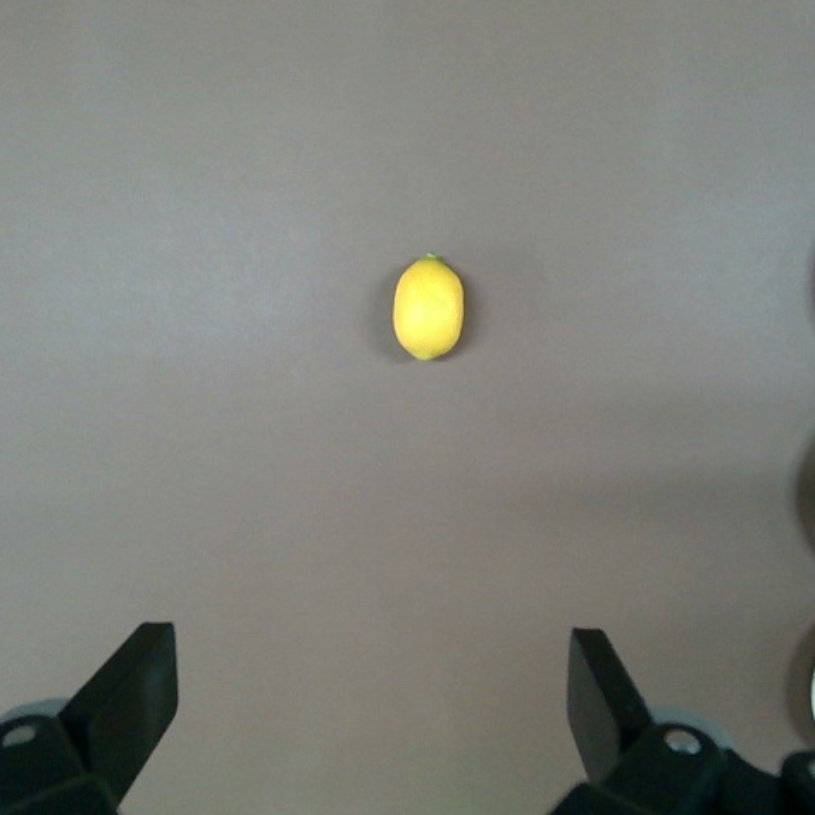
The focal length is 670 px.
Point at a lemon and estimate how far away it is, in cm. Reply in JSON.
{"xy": [428, 316], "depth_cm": 56.5}
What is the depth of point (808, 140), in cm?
59.5
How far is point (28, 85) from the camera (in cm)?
60.3
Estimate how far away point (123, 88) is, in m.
0.602
